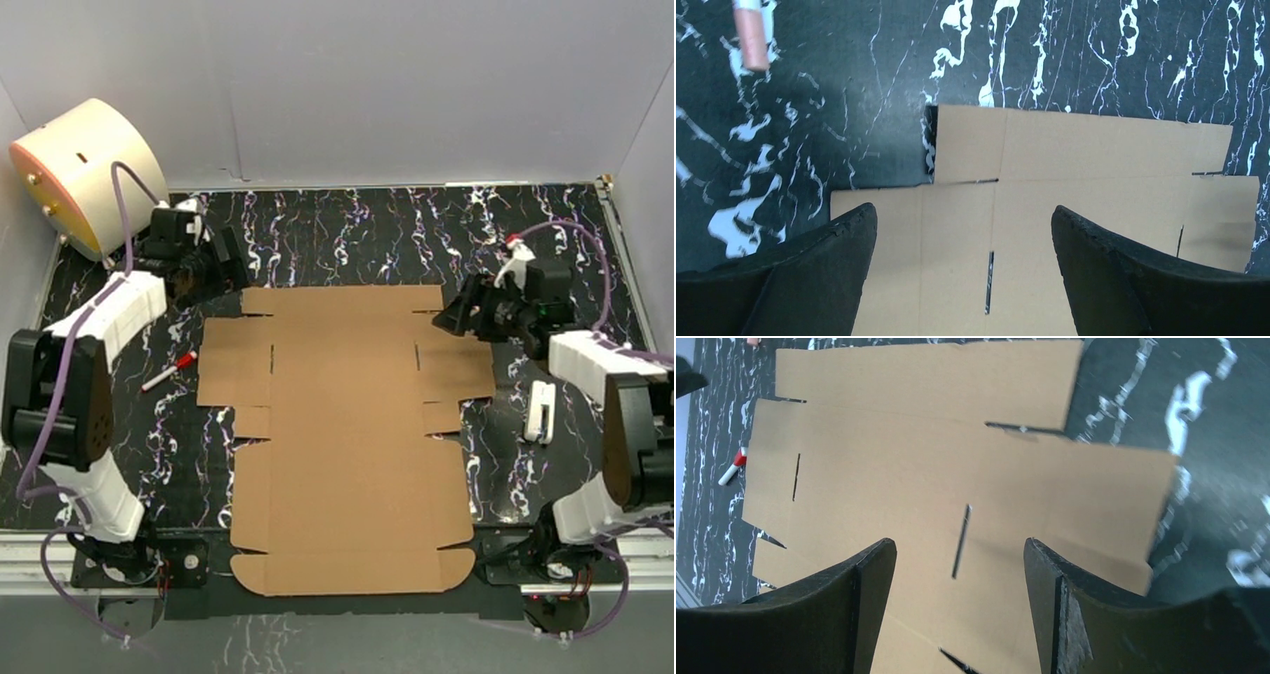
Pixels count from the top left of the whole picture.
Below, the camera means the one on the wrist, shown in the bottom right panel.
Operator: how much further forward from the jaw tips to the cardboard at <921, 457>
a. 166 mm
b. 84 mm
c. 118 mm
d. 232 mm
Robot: c. 118 mm
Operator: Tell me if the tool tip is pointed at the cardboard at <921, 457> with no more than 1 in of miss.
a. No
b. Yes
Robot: a. No
